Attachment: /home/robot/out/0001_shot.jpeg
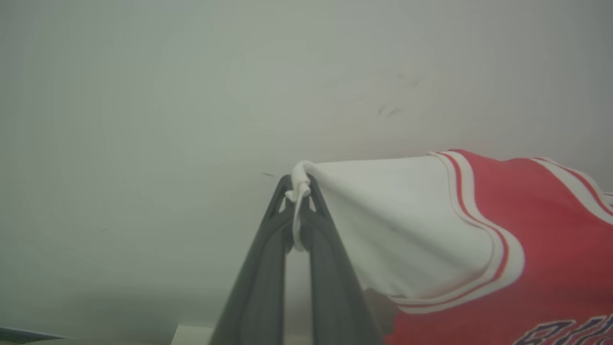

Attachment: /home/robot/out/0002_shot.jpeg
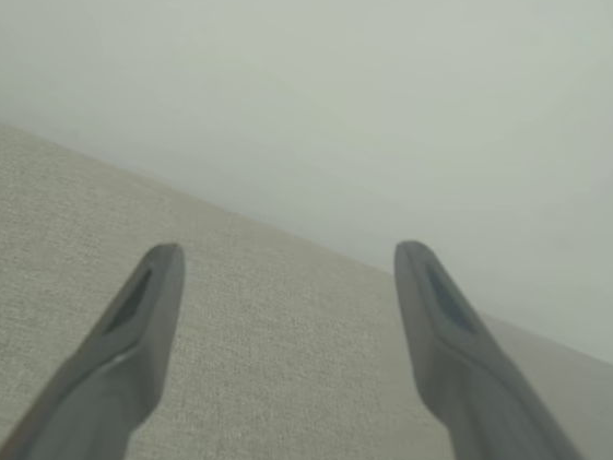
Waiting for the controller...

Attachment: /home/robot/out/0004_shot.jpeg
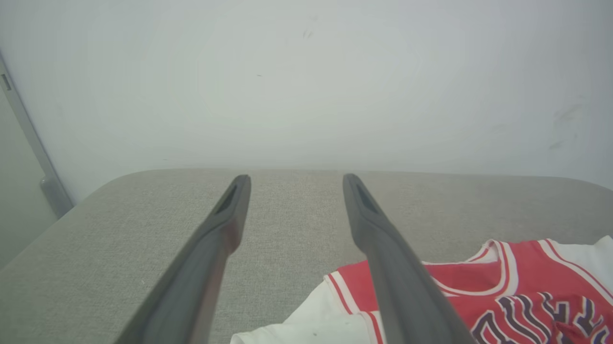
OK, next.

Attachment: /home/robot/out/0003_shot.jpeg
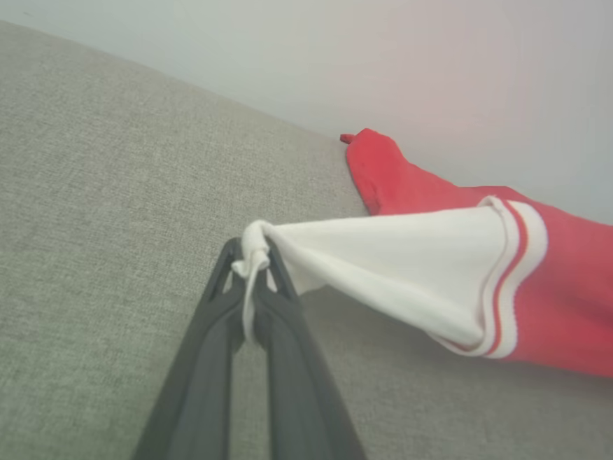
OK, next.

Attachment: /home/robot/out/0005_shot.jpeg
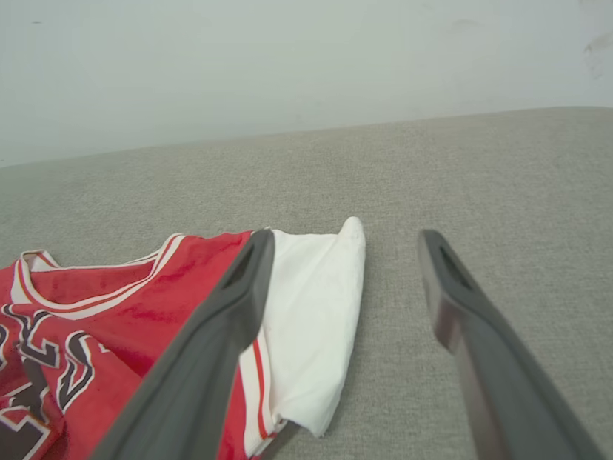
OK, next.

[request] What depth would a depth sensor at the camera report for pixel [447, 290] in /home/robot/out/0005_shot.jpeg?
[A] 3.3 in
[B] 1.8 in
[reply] A
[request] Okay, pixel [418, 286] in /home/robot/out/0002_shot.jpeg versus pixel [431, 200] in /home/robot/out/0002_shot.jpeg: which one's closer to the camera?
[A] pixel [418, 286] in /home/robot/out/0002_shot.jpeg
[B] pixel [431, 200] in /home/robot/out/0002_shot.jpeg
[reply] A
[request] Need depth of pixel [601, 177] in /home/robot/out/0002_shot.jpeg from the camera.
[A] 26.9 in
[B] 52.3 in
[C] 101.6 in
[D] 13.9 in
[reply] A
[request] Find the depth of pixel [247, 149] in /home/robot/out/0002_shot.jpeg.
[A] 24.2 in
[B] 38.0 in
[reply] A
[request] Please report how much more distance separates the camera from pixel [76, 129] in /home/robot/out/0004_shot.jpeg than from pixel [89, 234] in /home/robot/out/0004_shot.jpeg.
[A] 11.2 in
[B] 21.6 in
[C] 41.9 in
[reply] A
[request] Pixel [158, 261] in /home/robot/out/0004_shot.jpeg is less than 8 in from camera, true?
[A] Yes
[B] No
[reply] B
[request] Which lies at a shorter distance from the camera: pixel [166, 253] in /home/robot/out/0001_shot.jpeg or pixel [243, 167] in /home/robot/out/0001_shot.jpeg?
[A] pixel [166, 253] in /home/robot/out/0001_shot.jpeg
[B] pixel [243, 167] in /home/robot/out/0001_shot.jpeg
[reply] B
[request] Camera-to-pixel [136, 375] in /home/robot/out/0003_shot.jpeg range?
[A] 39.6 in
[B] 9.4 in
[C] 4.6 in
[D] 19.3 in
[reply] C
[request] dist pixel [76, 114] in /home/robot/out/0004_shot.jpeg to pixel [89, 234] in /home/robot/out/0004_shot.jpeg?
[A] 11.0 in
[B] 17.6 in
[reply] B
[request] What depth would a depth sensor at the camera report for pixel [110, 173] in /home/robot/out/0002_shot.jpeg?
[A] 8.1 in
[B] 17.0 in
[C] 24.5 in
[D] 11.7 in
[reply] B
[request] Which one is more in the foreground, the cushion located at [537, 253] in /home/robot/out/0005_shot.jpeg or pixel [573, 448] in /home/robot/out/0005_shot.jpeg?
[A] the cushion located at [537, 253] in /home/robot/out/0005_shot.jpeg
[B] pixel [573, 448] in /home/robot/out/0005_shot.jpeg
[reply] B
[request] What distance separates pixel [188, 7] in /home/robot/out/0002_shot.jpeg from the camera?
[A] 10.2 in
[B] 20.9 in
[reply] B
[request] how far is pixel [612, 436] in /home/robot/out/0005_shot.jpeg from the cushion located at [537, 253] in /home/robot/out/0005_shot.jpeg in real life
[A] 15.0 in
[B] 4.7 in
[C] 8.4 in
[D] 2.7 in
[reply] B
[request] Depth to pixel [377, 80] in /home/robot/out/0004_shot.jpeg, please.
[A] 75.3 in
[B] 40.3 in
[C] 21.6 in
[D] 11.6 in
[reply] C
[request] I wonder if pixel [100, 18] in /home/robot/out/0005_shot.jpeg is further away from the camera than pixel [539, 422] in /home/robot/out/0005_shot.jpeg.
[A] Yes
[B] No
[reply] A
